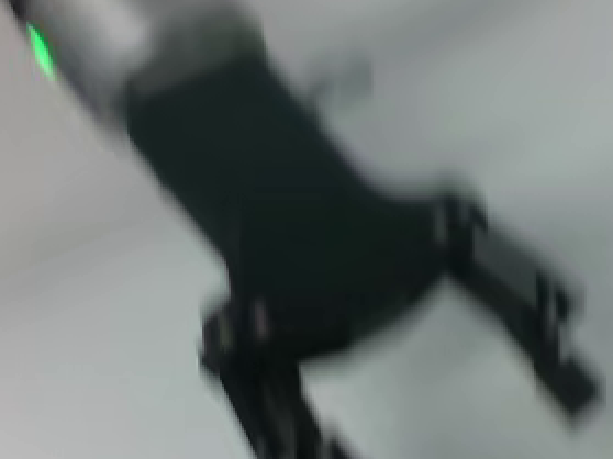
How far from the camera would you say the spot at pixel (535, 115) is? ~54.2cm.
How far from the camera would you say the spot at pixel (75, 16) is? ~38.8cm.
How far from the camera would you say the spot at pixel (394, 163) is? ~54.8cm.
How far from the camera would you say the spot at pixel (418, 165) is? ~54.3cm.
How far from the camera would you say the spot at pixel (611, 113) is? ~52.8cm.
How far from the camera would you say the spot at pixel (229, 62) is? ~38.7cm.
